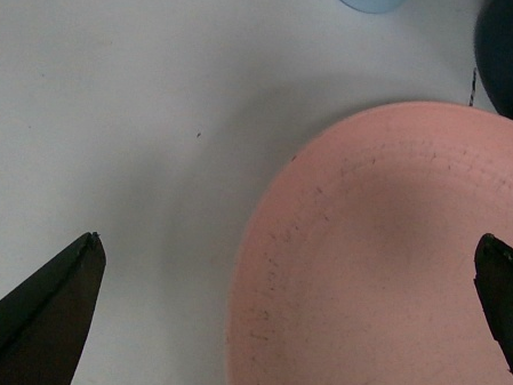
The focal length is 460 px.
Cam-frame TCP up/down to face the pink plate at [357, 312] = down
fingertips to the pink plate at [357, 312] along approach axis = 6.9 cm
fingertip-to-pink plate at [357, 312] lateral offset = right by 4.7 cm
